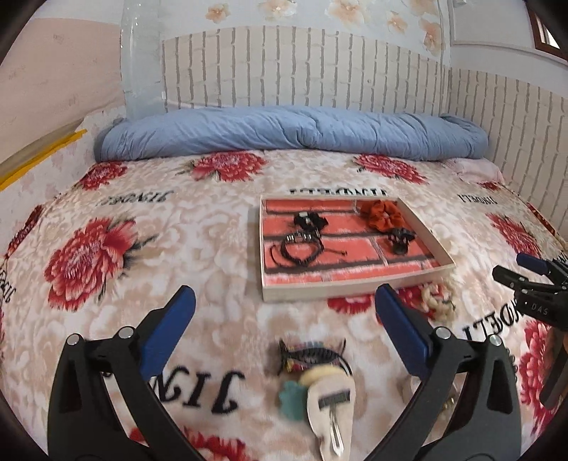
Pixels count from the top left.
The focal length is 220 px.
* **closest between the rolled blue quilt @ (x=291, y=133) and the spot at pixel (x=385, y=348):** spot at pixel (x=385, y=348)
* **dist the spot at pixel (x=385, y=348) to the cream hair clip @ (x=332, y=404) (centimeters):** 11
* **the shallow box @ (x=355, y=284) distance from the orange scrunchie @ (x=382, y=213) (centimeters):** 21
